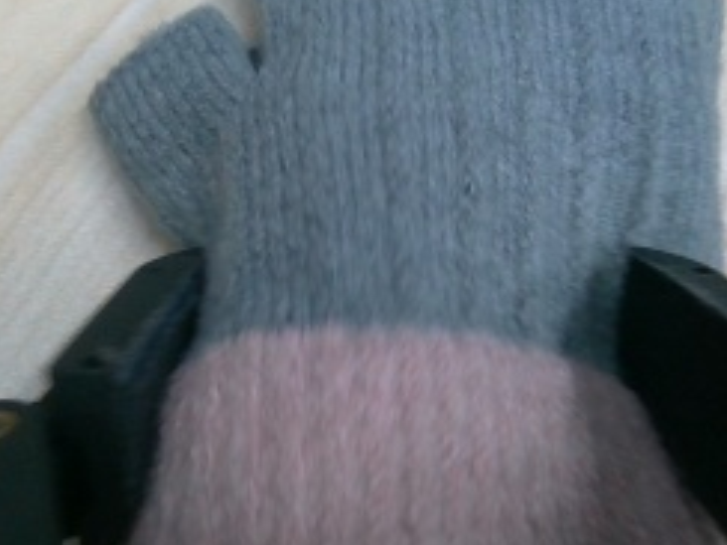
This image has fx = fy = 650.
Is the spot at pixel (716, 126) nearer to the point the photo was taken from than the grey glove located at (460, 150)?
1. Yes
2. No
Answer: 2. No
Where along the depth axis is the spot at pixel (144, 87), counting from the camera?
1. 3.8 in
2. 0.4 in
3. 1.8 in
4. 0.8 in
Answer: 1. 3.8 in
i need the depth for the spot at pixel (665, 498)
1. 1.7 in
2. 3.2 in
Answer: 2. 3.2 in
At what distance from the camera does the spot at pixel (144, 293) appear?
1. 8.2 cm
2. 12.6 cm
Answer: 1. 8.2 cm
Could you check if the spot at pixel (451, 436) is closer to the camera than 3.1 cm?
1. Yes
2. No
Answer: 2. No
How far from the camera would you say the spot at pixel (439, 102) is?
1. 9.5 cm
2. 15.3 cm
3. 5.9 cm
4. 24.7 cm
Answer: 1. 9.5 cm
